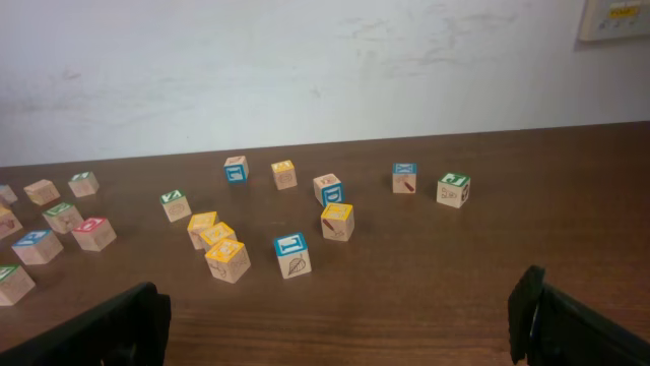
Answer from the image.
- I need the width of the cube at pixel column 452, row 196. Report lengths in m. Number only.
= 0.037
